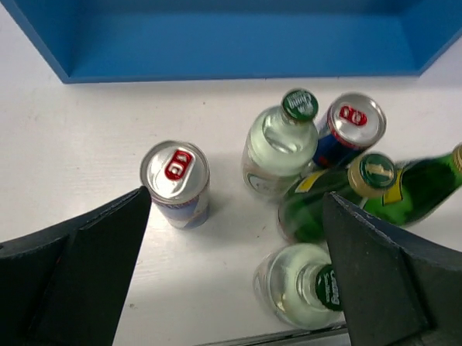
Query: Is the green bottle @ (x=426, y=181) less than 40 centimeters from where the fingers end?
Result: yes
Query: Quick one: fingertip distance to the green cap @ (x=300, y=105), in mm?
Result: about 102 millimeters
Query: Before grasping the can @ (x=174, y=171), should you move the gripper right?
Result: no
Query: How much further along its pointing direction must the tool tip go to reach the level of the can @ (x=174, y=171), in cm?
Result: about 5.8 centimeters
